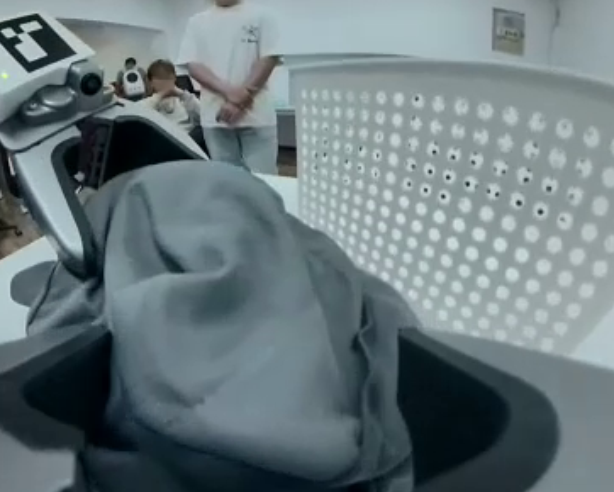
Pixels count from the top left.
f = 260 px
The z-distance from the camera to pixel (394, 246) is 25 cm.
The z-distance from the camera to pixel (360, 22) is 269 cm.
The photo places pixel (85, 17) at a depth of 169 cm.
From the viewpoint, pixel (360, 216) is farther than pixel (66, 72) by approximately 17 cm.
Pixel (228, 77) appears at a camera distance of 98 cm.
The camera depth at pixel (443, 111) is 16 cm.
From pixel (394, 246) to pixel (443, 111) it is 12 cm.
